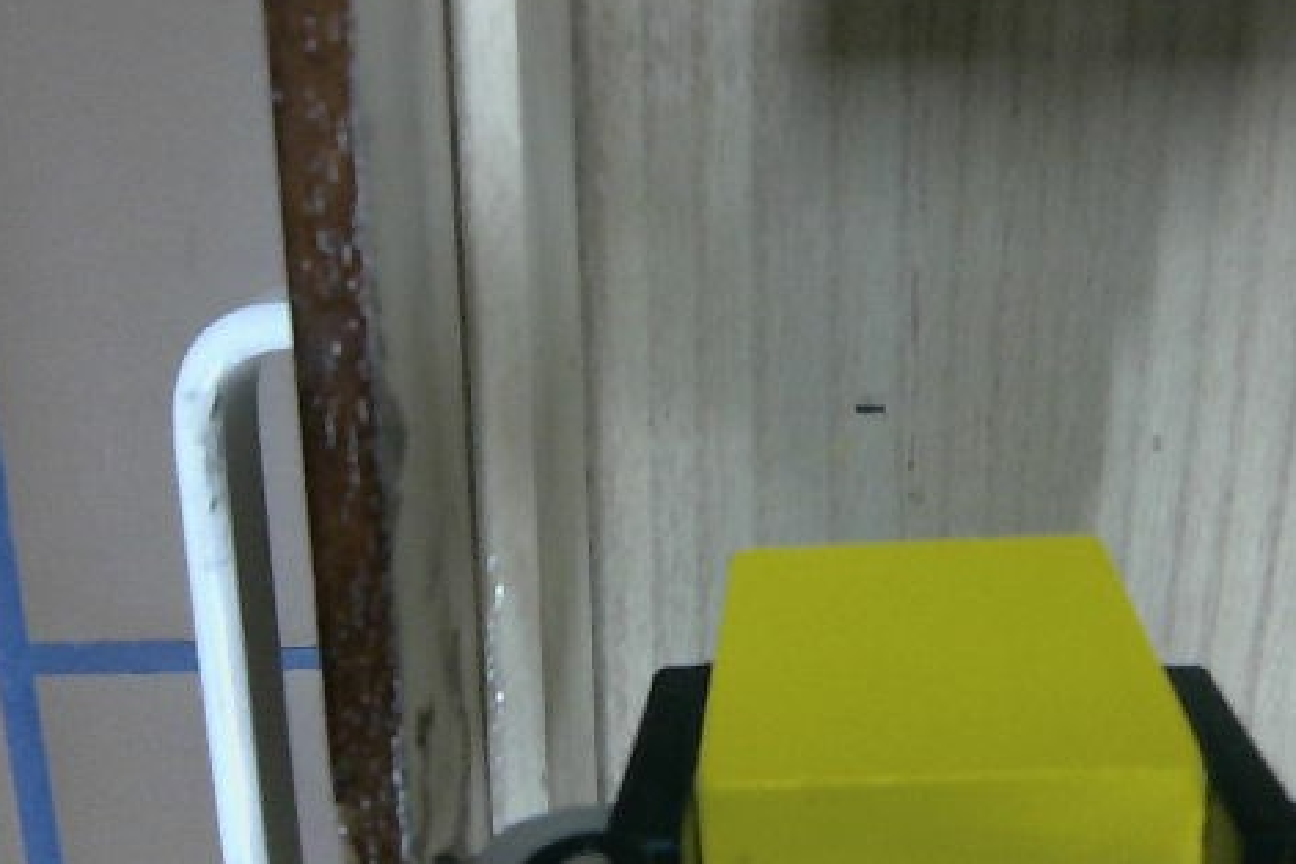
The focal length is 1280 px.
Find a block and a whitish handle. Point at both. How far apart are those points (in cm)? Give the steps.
Block: pixel (950, 755), depth: about 12.8 cm
Whitish handle: pixel (216, 603), depth: about 19.0 cm
Gap across the image: about 10.4 cm
Depth gap = 19.0 - 12.8 = 6.2 cm
Straight-line distance = sqrt(gap across the image^2 + depth gap^2) = sqrt(10.4^2 + 6.2^2) = 12.1 cm
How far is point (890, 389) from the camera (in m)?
0.227
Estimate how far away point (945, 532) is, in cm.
23.5
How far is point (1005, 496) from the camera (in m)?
0.234
